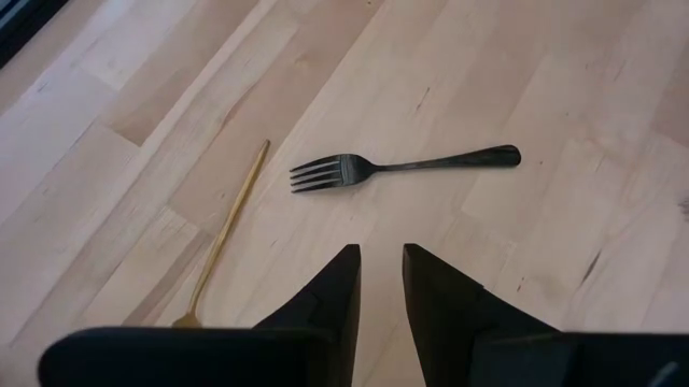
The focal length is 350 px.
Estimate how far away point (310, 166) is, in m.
0.261
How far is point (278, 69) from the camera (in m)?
0.289
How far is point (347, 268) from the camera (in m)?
0.085
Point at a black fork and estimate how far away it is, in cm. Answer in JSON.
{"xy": [340, 170], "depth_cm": 25.4}
